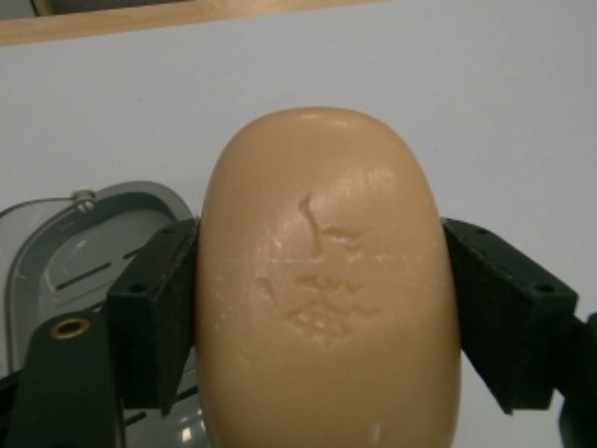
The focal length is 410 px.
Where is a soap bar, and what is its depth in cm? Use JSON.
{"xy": [329, 340], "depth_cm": 7.1}
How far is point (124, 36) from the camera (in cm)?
33.2
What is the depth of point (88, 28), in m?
0.336
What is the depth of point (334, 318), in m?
0.072
